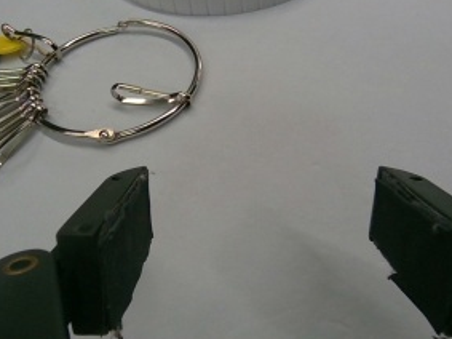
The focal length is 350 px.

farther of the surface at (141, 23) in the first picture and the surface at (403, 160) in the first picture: surface at (141, 23) in the first picture
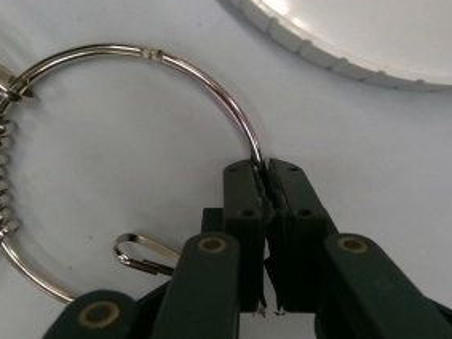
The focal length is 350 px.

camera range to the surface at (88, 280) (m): 0.118
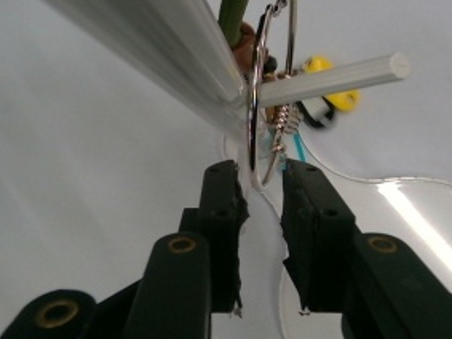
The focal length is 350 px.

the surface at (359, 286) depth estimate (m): 0.067
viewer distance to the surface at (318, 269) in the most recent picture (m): 0.077
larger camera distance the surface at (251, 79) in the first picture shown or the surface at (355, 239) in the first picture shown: surface at (251, 79) in the first picture shown
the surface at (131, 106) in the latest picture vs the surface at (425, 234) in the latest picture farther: surface at (131, 106) in the latest picture
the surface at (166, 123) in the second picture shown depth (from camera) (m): 0.107
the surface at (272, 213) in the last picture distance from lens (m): 0.252
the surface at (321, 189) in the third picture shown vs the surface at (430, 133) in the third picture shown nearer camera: surface at (321, 189) in the third picture shown
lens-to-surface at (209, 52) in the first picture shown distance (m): 0.191
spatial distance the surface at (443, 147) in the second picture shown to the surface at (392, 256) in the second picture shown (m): 0.038
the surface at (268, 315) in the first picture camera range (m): 0.118
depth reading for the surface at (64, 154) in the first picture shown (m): 0.160
